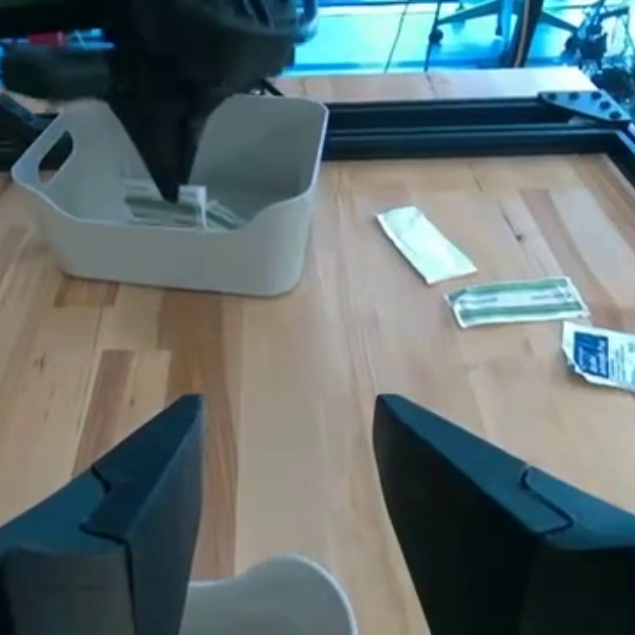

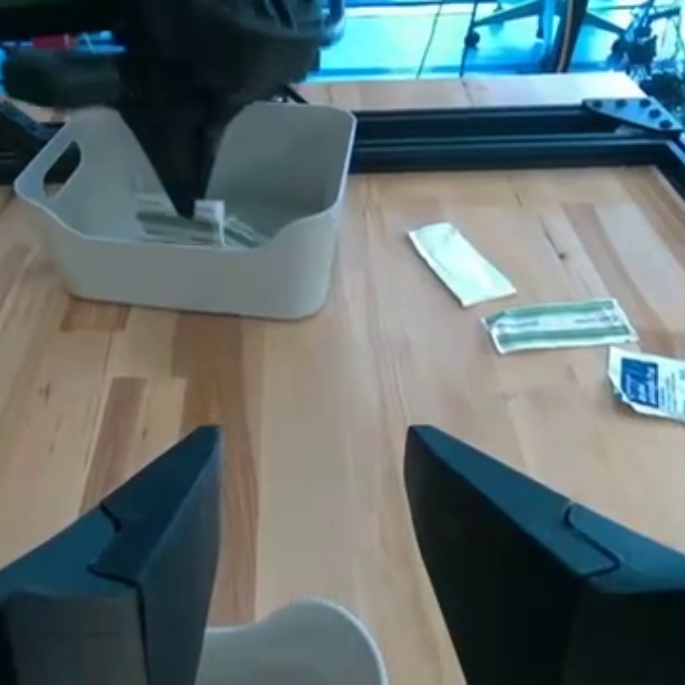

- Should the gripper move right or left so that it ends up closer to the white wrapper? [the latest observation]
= right
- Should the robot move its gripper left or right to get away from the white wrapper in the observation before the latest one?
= left
